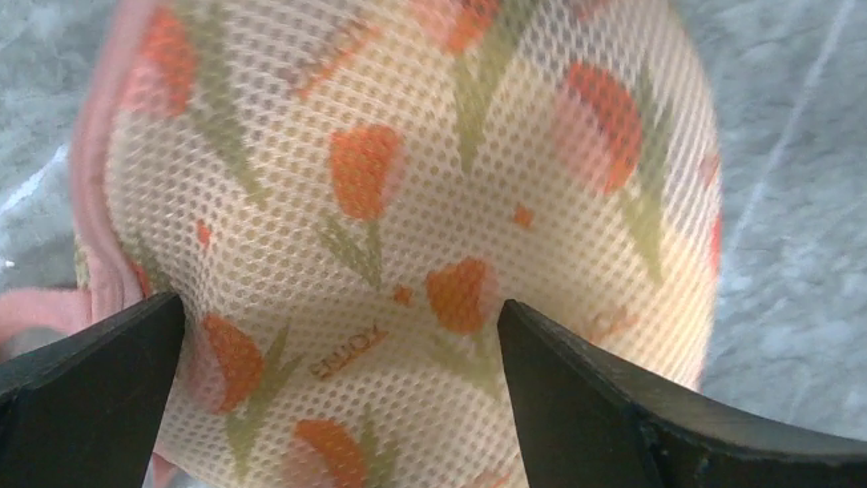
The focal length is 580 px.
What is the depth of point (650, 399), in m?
0.083
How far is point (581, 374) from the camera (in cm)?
9.6
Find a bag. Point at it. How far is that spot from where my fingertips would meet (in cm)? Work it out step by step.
Where the fingertips would meet: pixel (340, 310), depth: about 14.9 cm
Bag: pixel (400, 186), depth: about 13.7 cm
Ahead = object depth - fingertip depth = 13.7 - 14.9 = -1.2 cm
Right of the fingertips: about 1.5 cm
Down from the fingertips: about -3.1 cm
Total distance = sqrt(ahead^2 + right^2 + down^2) = sqrt((-1.2)^2 + 1.5^2 + (-3.1)^2) = 3.6 cm
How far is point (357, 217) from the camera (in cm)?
13.7
